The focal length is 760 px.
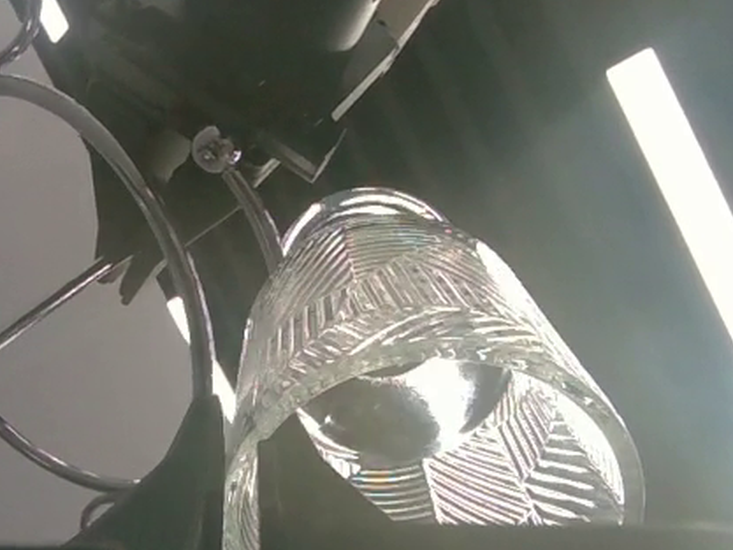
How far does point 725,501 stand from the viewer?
201.5cm

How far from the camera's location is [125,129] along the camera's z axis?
22.6cm

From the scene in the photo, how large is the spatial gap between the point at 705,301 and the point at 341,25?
1.78m

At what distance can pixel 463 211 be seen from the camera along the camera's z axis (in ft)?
6.81

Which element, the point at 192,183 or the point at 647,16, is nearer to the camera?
the point at 192,183

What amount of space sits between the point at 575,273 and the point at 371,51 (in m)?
1.80

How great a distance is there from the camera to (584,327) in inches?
79.84

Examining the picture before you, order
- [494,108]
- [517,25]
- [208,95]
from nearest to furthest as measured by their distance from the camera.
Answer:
[208,95]
[517,25]
[494,108]

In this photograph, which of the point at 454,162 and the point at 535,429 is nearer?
the point at 535,429

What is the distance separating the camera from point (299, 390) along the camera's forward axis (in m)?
0.11

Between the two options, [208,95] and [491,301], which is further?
[208,95]

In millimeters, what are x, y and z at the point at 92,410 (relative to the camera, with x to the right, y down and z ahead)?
(-294, 145, 780)

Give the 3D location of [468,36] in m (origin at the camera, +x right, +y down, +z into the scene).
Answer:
(0.230, -0.557, 1.861)

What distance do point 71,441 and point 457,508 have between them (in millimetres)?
689

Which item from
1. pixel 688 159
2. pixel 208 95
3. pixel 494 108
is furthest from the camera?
pixel 494 108

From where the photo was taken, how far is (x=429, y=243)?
0.509 feet

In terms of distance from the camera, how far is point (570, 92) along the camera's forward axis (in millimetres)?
1795

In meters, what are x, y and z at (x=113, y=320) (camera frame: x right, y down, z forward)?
(-0.288, 0.052, 0.837)

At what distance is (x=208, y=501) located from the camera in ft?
0.29

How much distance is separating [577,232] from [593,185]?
0.13m

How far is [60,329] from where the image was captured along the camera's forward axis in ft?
2.56

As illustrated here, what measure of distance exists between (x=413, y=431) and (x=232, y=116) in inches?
4.19

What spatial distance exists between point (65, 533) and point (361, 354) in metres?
0.71
